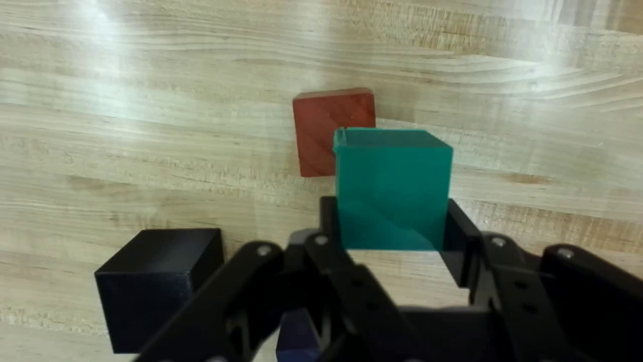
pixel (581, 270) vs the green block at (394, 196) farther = the green block at (394, 196)
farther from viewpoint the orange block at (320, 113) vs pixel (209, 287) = the orange block at (320, 113)
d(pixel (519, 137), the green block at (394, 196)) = 0.173 metres
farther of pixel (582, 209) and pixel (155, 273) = pixel (582, 209)
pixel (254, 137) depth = 0.280 metres
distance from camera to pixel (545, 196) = 0.283 metres
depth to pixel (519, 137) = 0.271 metres
